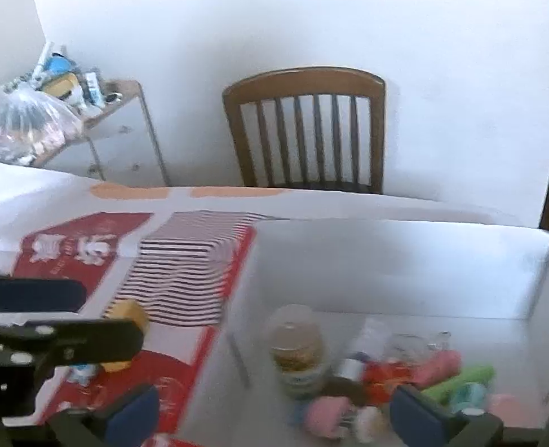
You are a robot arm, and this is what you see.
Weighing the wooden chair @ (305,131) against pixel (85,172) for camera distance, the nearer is pixel (85,172).
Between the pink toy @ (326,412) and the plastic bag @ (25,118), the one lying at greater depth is the plastic bag.
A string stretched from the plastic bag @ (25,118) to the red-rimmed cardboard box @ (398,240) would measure 982 mm.
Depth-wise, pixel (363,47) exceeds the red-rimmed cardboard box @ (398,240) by 720 mm.
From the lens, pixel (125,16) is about 1170 mm away.
